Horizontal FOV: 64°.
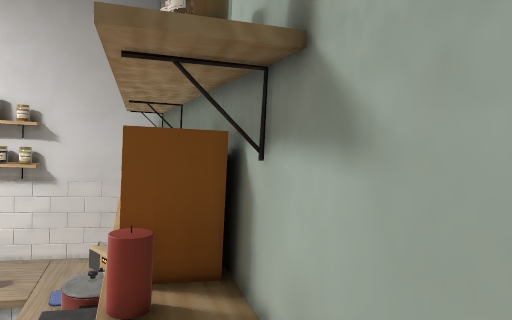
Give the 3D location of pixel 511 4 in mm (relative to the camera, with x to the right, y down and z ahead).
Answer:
(117, -71, 186)

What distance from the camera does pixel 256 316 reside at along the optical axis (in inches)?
20.61

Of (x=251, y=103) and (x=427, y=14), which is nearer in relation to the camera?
(x=427, y=14)

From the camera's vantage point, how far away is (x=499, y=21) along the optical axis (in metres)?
0.192

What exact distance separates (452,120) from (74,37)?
2705mm

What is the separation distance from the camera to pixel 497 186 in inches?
7.48

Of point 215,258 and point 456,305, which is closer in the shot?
point 456,305

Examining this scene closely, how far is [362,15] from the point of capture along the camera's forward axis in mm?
308

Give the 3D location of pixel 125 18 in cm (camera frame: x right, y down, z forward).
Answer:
(-11.4, -12.4, 35.6)

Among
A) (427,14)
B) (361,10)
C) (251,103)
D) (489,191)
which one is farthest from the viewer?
(251,103)

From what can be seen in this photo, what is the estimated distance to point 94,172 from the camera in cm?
260.8

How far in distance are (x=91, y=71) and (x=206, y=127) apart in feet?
6.292

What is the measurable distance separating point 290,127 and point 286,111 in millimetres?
23

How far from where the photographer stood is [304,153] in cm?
40.3

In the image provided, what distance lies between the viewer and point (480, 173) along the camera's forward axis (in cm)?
19.9

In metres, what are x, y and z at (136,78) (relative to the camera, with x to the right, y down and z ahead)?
(-0.216, -0.148, 0.736)

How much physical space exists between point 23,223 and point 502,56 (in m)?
2.820

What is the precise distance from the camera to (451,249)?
0.216 m

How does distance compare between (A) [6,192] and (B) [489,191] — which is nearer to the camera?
(B) [489,191]

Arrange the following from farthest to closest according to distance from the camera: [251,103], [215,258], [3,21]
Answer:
[3,21], [215,258], [251,103]

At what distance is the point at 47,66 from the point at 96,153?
598 mm

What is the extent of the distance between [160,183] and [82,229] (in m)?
2.264

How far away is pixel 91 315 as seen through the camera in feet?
3.887
